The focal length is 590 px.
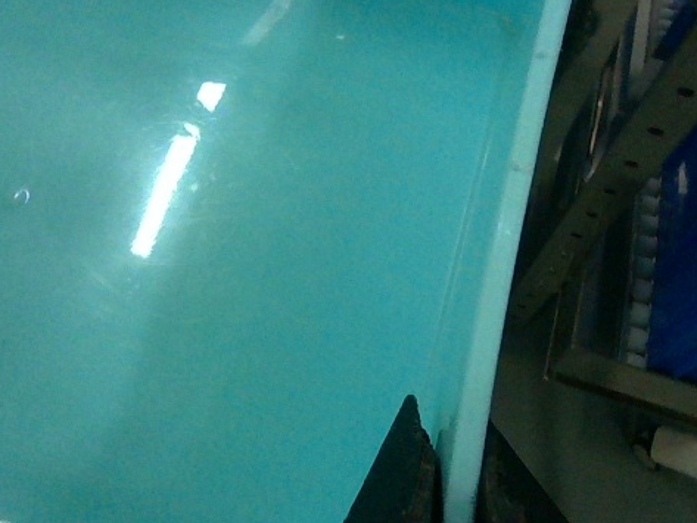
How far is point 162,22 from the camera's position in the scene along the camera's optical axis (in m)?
0.219

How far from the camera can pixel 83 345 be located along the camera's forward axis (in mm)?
187

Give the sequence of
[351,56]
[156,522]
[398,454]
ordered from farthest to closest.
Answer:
[351,56]
[156,522]
[398,454]

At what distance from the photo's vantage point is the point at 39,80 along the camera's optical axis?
0.714 ft

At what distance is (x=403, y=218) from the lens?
0.187 m

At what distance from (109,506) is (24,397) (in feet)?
0.143

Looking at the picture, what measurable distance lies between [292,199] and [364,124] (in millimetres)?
35

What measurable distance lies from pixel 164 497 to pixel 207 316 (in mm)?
54

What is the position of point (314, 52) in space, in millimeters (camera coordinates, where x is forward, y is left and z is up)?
(209, 12, 73)

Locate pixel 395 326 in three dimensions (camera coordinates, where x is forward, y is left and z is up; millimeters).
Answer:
(176, -14, -20)

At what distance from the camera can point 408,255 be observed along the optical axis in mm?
183

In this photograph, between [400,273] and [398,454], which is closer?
[398,454]

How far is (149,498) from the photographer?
17.0 cm

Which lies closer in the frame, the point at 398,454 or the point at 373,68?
the point at 398,454

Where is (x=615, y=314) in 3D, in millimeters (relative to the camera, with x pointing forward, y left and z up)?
(705, -327, -65)

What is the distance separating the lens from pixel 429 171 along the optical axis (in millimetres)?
190

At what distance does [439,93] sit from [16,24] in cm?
15.7

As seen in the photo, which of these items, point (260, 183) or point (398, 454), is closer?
point (398, 454)

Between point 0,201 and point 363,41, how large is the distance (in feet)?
0.439

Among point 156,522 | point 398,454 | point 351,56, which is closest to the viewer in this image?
point 398,454

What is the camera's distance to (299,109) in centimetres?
20.3

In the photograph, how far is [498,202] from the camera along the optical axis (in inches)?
3.13

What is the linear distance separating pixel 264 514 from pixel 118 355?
0.217 ft
